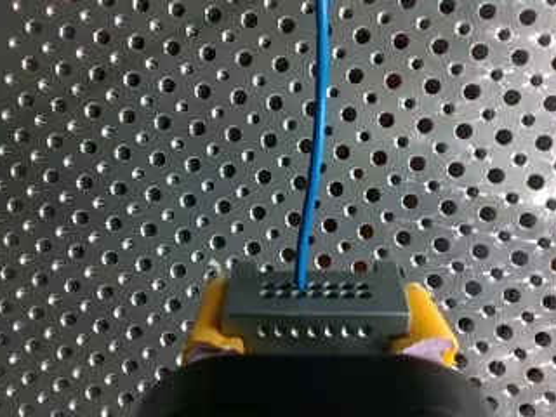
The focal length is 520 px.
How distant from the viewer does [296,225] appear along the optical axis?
29.1 cm

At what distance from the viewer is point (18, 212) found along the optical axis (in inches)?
12.25

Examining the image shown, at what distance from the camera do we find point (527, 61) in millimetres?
262

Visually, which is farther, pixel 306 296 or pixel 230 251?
pixel 230 251

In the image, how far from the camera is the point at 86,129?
0.989 feet

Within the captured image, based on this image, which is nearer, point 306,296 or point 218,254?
point 306,296

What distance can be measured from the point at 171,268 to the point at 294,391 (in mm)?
229

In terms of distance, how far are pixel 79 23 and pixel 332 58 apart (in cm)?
14.1

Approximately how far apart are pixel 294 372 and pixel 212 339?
4.3cm

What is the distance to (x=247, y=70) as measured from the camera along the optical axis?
0.933 ft

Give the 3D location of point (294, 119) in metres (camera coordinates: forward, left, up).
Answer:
(0.282, -0.009, 0.048)

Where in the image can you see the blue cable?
(313, 174)

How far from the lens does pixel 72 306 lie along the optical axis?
0.310 metres

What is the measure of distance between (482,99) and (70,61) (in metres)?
0.223

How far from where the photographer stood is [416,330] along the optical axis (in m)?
0.121

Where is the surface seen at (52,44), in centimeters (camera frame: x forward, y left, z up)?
(30.1, 12.4, 9.1)

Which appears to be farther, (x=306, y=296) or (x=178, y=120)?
(x=178, y=120)

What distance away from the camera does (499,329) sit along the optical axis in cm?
27.5

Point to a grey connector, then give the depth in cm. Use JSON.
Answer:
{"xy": [317, 296], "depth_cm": 12.7}
